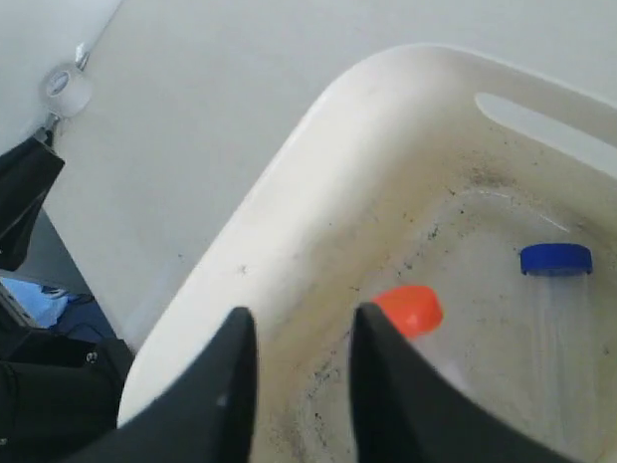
Prompt: Please compute the straight-line distance between the orange cap at (410, 310) and the surface at (326, 373). In centimetres, please. A rough figure will do. Number only.
Response: 8

Prompt: Estimate the real-world distance between the surface at (418, 30) and the surface at (435, 348). In centimetres, please. A rough figure will do. Number only.
Response: 25

Prompt: How big is the depth gap between the surface at (101, 24) and the blue cap at (554, 258)? In centimetres, please. A rough figure will do. Number only.
Response: 39

Prompt: Tell me the distance from the camera to the surface at (242, 364). In centimetres, please. A rough figure will do. Number only.
Response: 10

Prompt: I'm checking: the orange cap at (410, 310) further than 50 centimetres from the camera? Answer yes or no.
Response: No

Prompt: Camera-to-surface at (435, 348) range? In centimetres, please. A rough figure will do. Number only.
Response: 30

Prompt: Please tell me the depth of the surface at (418, 30) as seen from the camera. In centimetres, please. A rough figure will do. Number only.
Response: 39

